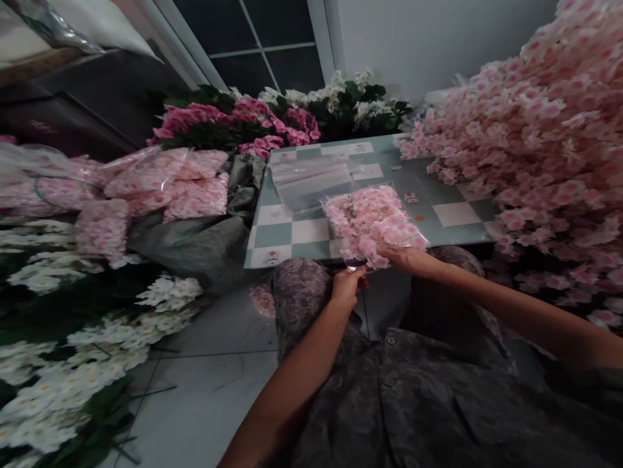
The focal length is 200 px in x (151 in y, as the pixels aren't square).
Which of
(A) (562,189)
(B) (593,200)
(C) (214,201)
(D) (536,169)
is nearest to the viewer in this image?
(B) (593,200)

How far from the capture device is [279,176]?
75.9 cm

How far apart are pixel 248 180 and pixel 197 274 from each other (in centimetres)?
50.5

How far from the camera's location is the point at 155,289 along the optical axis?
0.787 m

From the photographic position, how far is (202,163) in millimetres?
789

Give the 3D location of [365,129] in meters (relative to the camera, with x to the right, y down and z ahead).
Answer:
(0.299, -0.756, 1.095)

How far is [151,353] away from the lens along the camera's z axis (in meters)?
0.988

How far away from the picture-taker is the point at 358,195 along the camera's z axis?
545mm

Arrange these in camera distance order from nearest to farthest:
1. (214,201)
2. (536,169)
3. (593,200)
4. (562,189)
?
(593,200) < (562,189) < (536,169) < (214,201)

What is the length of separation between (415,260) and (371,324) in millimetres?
552

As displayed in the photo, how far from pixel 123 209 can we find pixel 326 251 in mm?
645

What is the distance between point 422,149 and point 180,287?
1.052 meters

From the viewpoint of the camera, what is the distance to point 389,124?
986mm

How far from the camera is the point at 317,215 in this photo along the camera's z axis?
24.71 inches

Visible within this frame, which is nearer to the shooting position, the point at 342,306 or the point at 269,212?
the point at 342,306

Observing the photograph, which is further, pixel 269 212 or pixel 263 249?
pixel 269 212

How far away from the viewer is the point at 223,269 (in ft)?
2.751

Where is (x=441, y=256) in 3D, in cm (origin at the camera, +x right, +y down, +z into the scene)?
(29.9, 6.8, 41.9)

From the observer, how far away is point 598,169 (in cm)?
29.9

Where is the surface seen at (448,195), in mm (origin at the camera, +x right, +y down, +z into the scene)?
(409, -156, 545)

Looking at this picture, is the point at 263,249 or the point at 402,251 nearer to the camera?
the point at 402,251

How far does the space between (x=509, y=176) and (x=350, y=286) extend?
0.592m

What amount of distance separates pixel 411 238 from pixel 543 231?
0.300m
